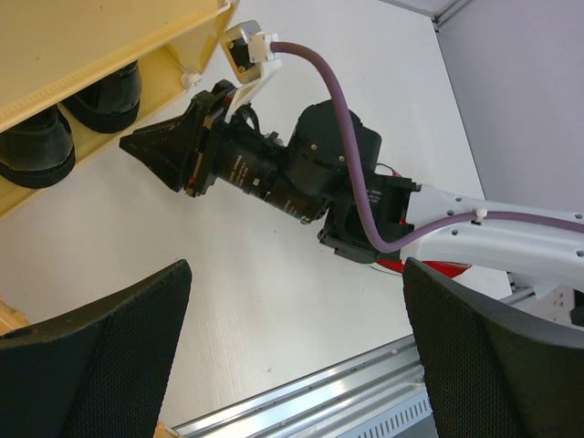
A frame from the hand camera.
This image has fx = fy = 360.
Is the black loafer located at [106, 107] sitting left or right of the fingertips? Left
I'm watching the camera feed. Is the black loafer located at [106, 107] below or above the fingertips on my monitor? Above
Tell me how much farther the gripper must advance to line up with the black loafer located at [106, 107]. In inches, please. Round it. About 11 in
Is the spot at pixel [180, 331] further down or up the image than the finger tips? Down
